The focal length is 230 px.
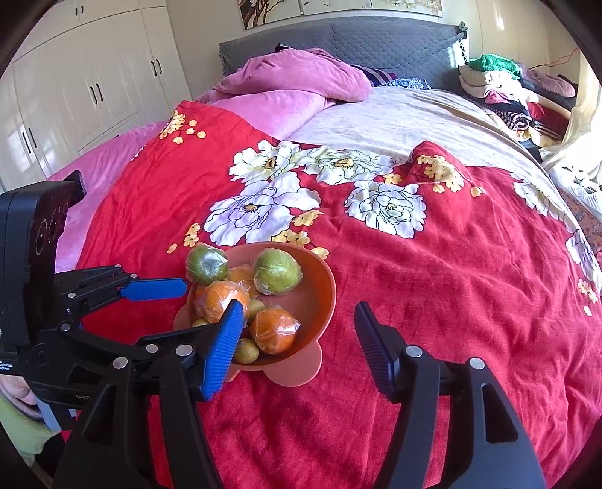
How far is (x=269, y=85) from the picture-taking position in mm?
628

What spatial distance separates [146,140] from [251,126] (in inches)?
9.20

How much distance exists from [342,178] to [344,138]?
0.225m

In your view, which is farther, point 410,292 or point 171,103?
point 171,103

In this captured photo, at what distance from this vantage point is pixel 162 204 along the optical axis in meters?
0.353

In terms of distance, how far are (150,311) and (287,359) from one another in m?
0.178

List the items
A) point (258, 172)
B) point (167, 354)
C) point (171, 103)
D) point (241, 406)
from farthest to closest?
point (171, 103)
point (258, 172)
point (241, 406)
point (167, 354)

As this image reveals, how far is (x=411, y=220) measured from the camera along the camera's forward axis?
0.823 ft

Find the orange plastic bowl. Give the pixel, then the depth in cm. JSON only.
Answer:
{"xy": [320, 296], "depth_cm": 19.4}

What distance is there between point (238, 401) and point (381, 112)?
0.851 meters

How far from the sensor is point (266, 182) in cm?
37.5

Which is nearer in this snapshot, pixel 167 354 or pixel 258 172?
pixel 167 354

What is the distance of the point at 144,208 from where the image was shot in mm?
337

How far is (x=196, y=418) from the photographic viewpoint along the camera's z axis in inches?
1.80

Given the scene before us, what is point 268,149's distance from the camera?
0.446 metres

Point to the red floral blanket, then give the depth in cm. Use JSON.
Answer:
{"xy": [451, 301], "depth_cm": 16.3}

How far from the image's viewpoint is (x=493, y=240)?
0.672 ft

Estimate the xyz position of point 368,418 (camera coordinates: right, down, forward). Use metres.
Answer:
(0.050, 0.121, 0.125)

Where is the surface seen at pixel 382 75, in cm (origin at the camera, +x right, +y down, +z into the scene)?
(55.4, -112.8, 112.2)
